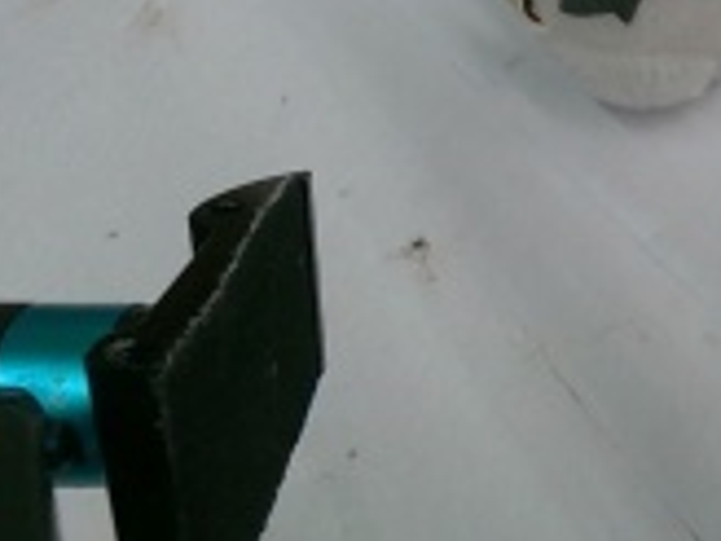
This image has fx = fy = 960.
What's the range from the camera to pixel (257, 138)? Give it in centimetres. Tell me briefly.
Approximately 26.7 centimetres.
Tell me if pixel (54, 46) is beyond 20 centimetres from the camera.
yes
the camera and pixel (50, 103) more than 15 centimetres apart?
yes
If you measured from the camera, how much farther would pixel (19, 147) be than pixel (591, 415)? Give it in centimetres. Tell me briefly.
Something like 9.8 centimetres.
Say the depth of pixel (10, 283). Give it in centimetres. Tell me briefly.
Close to 27.6 centimetres.
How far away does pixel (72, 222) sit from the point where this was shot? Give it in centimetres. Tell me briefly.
The camera is 27.7 centimetres from pixel (72, 222).
